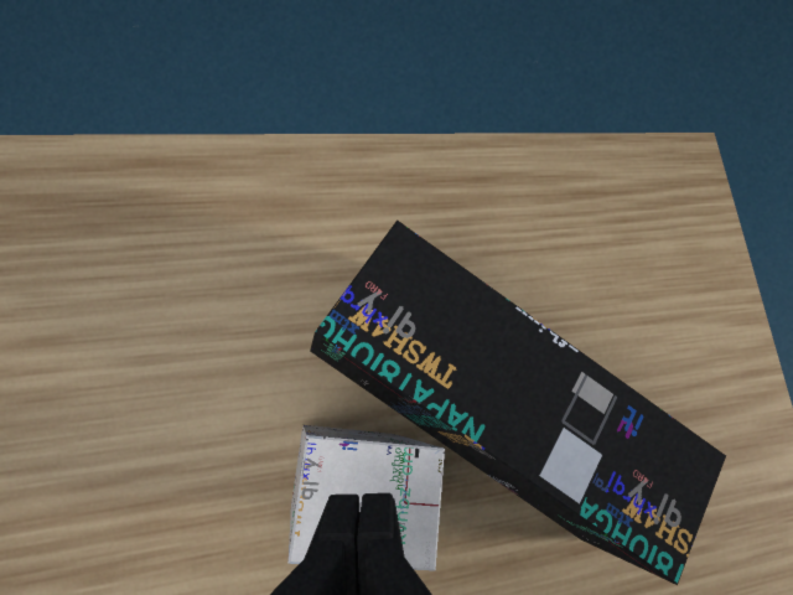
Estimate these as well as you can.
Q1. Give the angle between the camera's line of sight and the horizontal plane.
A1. 73°

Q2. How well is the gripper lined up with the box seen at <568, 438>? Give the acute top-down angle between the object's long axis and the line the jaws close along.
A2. 35°

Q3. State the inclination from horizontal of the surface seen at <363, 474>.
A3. 0°

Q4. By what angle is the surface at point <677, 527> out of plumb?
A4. 90°

